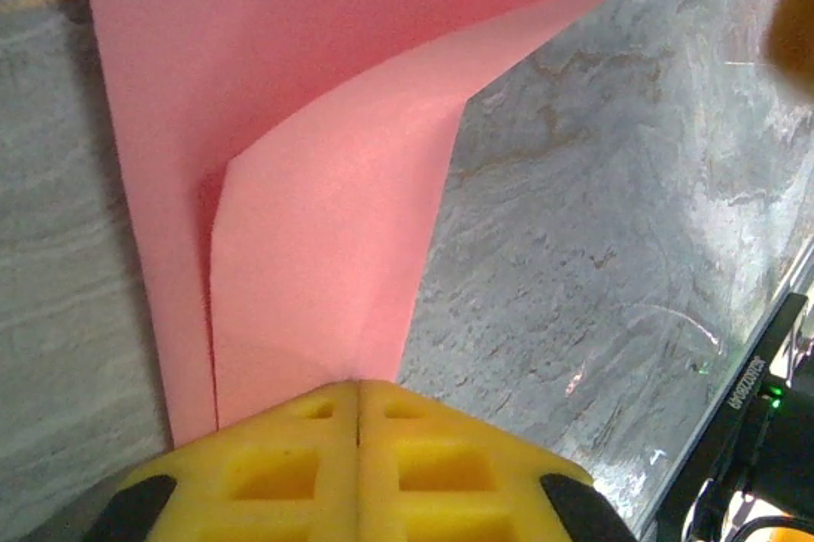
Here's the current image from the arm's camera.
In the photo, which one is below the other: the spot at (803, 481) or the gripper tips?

The spot at (803, 481)

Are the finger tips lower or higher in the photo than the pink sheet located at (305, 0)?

Lower

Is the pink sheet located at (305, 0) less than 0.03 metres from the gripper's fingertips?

No

